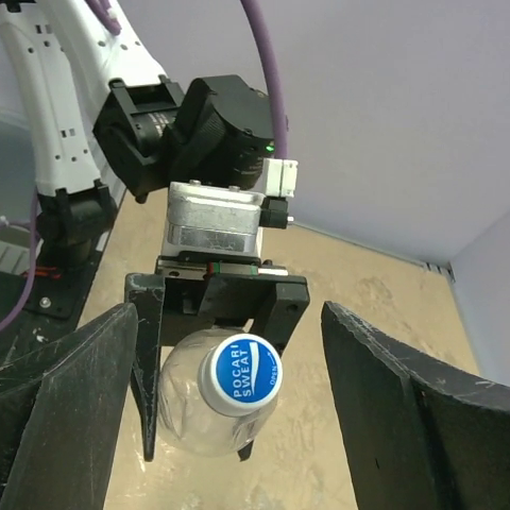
Seen from the wrist camera, the white cap is offset from the fingertips by 0.5 cm right.
